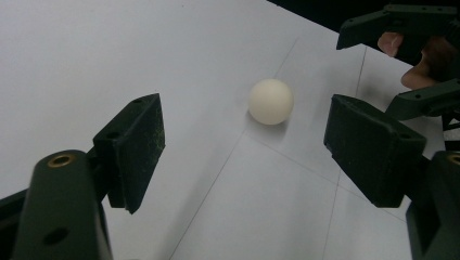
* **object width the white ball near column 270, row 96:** 1.5 in
